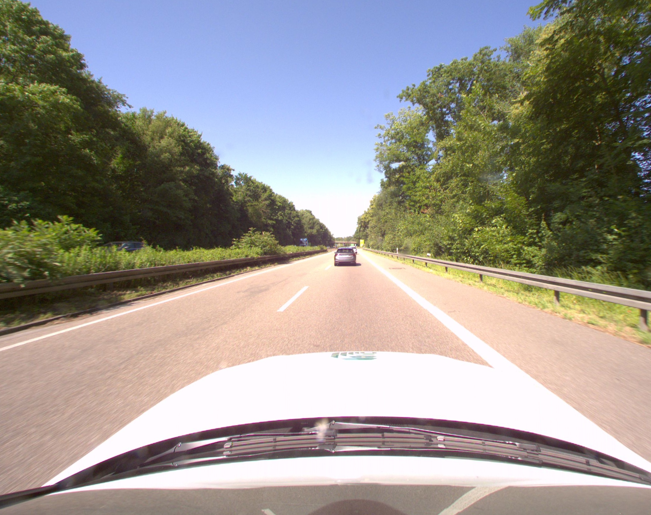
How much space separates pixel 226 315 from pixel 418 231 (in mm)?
28661

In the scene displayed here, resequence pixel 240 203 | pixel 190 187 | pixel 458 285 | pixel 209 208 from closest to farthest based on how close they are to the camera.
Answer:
1. pixel 458 285
2. pixel 190 187
3. pixel 209 208
4. pixel 240 203

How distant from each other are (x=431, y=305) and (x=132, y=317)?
22.8 ft

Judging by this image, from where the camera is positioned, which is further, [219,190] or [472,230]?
[219,190]

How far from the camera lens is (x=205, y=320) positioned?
20.5 feet

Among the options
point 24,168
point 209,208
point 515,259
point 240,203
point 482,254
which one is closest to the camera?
point 515,259

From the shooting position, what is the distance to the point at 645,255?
20.5ft

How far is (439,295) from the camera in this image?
8.34 m

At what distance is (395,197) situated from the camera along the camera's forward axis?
45.6 metres

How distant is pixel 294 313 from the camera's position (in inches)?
264

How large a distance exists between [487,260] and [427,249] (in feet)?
32.1

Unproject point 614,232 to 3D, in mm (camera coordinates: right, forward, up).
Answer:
(7939, 7015, 676)

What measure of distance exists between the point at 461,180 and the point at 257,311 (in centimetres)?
2171

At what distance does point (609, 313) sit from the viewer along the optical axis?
5418mm

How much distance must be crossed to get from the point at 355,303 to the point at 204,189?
40770 millimetres

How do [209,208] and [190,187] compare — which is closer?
[190,187]

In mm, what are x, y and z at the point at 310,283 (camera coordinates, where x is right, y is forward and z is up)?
(-572, 11748, -1057)

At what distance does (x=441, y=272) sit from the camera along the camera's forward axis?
14.5 meters

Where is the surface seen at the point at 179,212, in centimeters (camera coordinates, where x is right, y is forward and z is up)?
(-1808, 3700, 566)

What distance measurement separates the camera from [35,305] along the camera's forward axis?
279 inches

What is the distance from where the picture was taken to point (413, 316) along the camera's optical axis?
5995 millimetres

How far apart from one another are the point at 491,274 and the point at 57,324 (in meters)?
11.6

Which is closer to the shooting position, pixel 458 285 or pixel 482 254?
pixel 458 285
